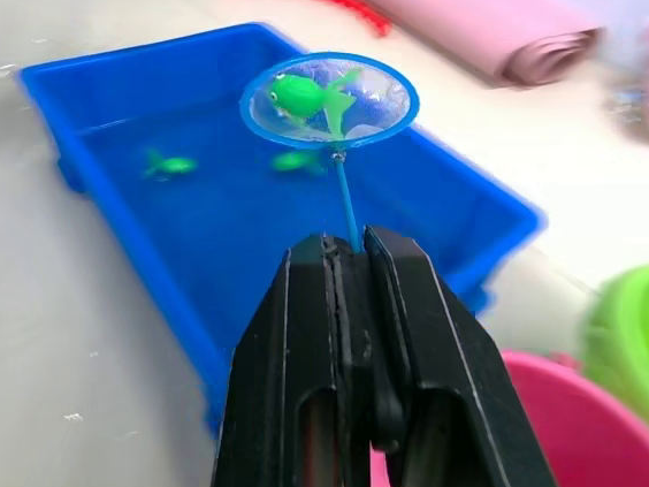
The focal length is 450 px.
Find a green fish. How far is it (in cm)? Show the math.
Pixel: (298, 97)
Edges: (275, 78), (352, 104)
Apparent span = √((352 − 275)² + (104 − 78)²) = 81 px
True span ≈ 3.7 cm
Distance = focal length × true span / apparent span = 450 × 3.7 / 81 = 20.6 cm
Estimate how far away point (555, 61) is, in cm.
55.0
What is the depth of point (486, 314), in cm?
28.6
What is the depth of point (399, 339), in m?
0.06
